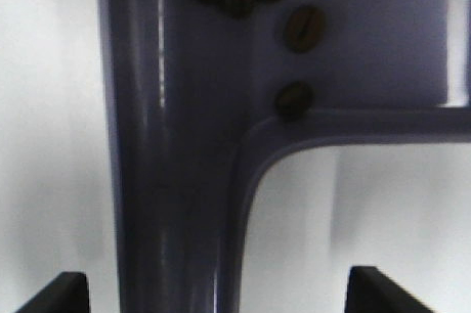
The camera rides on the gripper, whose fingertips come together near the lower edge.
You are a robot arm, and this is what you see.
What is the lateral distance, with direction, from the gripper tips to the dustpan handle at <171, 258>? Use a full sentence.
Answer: For the fingers to line up with the dustpan handle at <171, 258>, the hand should shift 1.2 centimetres left.
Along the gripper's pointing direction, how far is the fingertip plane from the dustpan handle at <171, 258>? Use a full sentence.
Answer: The along-axis distance from the fingertips to the dustpan handle at <171, 258> works out to 2.0 centimetres.
